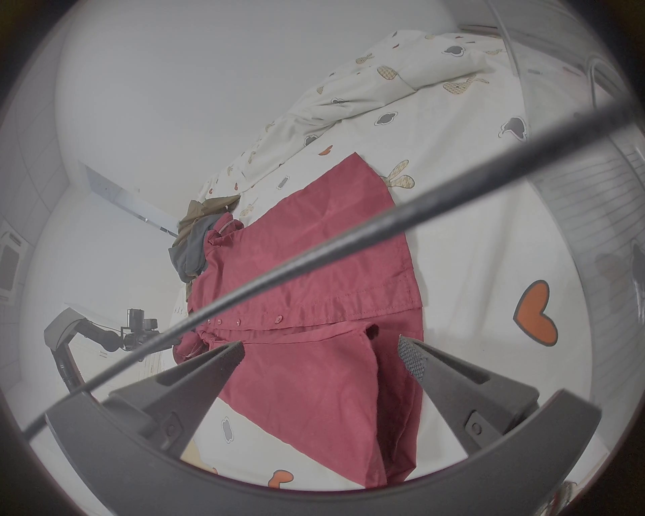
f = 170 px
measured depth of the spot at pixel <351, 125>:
322 millimetres
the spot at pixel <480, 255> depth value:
98 millimetres
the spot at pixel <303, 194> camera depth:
294 millimetres
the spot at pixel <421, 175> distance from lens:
160 millimetres
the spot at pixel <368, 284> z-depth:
147 millimetres
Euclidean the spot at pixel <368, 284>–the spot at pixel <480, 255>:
92 millimetres
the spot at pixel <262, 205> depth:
450 millimetres
